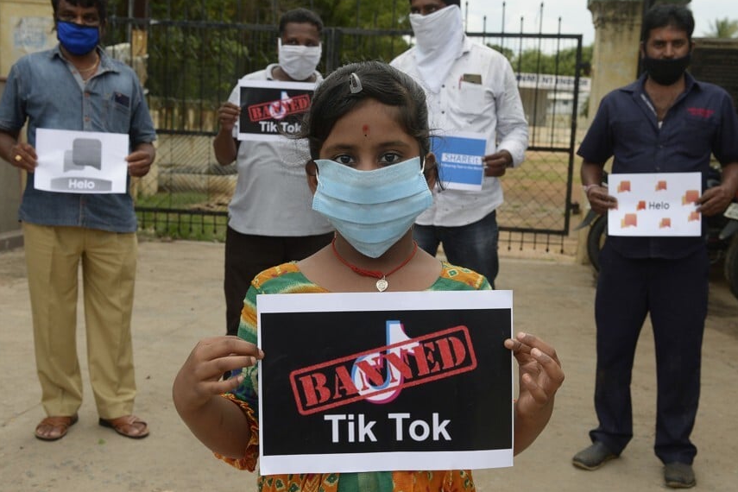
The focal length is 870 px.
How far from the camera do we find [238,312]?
4.10 meters

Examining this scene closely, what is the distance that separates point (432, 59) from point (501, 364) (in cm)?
271

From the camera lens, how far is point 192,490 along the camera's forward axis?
140 inches

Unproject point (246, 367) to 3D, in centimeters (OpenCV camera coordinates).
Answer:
(-23, 23, 164)

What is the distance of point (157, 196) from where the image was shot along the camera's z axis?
12279 millimetres

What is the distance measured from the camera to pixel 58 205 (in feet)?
12.8

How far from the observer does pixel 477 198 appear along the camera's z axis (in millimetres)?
3939

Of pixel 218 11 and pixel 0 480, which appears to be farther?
pixel 218 11

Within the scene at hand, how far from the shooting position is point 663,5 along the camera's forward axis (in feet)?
12.1

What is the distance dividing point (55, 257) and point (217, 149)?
88 centimetres

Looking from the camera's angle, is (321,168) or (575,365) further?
(575,365)

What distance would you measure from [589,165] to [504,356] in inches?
103

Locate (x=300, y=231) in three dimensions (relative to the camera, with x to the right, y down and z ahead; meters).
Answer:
(-0.31, -0.07, 3.97)

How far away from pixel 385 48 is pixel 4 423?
499 inches

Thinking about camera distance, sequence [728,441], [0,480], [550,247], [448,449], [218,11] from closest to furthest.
[448,449], [0,480], [728,441], [550,247], [218,11]

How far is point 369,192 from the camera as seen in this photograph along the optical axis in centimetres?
169

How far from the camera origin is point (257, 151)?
406cm

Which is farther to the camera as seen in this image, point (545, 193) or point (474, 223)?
point (545, 193)

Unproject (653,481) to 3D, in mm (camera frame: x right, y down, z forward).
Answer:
(1246, 1029, 3756)

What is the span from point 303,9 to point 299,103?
0.48 m

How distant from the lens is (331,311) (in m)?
1.63

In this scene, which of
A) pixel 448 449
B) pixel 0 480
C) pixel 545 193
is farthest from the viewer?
pixel 545 193

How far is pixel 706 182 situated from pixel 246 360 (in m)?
2.81
